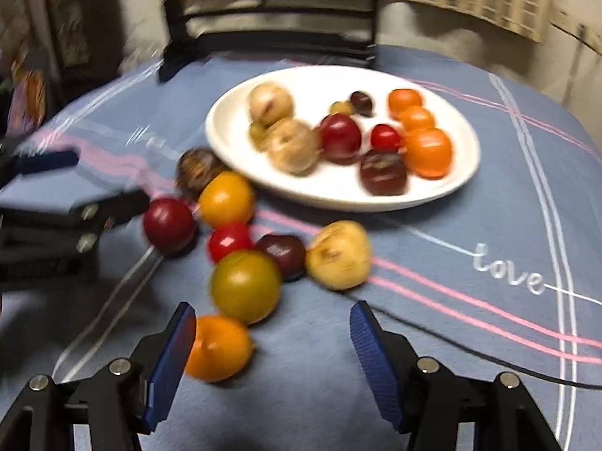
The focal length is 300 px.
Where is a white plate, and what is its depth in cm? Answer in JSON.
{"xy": [228, 117], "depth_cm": 28.2}
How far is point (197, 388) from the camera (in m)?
0.142
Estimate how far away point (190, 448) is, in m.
0.118
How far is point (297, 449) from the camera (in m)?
0.117
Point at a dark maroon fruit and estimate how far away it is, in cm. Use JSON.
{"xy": [382, 169], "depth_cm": 20.5}
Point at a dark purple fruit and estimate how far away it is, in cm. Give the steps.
Position in the image: (285, 250)
Endpoints: (270, 234), (304, 274)
Size in the image = √((304 − 270)² + (274 − 234)²) = 52 px
Real size ≈ 3.1 cm
Depth = focal length × real size / size in the image = 300 × 3.1 / 52 = 17.9 cm
